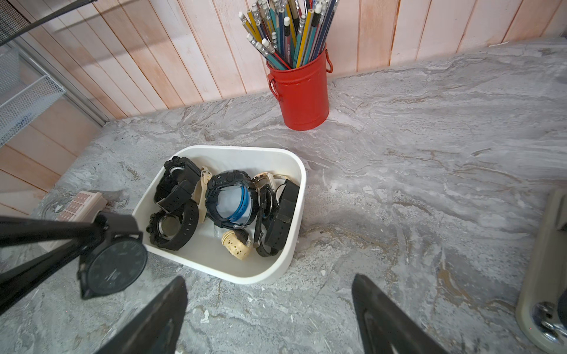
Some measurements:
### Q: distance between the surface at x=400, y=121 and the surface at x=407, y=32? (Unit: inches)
~7.5 in

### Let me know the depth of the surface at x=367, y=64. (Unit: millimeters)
~437 mm

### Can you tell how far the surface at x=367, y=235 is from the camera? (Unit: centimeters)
~24.9 cm

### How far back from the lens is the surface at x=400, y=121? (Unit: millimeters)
~329 mm

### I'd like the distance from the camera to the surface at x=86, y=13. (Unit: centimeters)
~46.8 cm

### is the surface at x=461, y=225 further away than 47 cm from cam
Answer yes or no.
No

